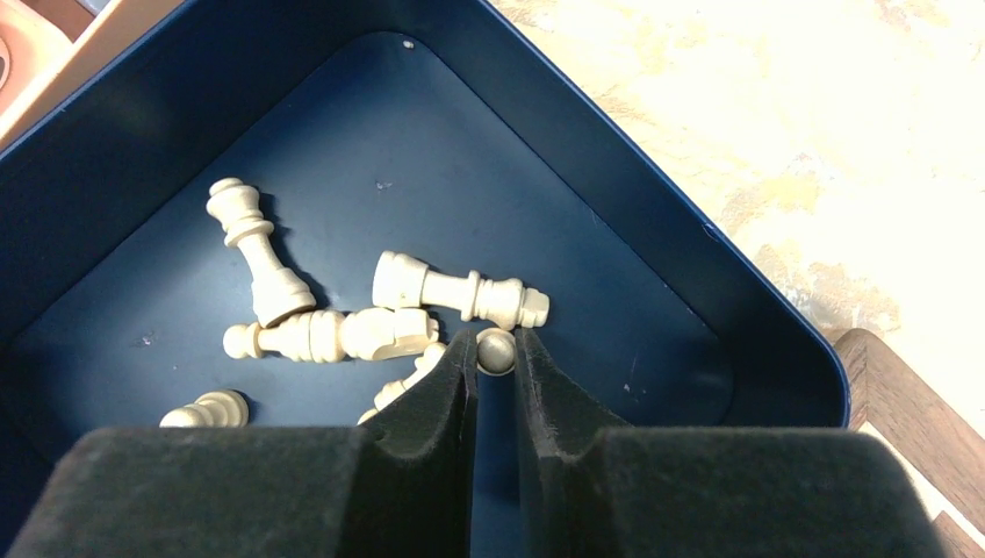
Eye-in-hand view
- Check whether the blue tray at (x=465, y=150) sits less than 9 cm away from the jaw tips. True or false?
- True.
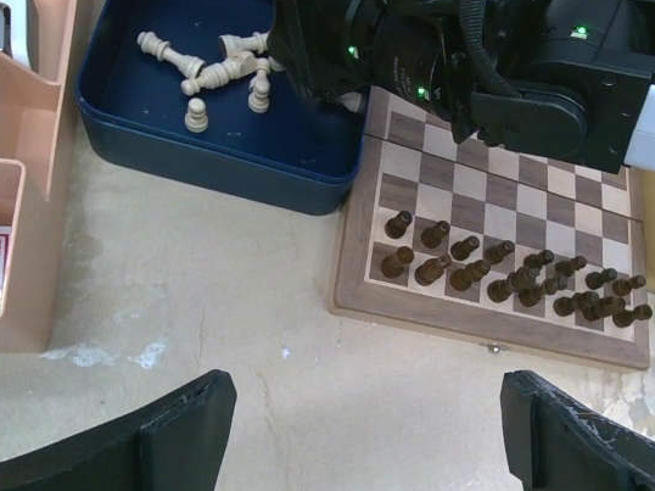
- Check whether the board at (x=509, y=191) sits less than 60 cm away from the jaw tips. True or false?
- True.
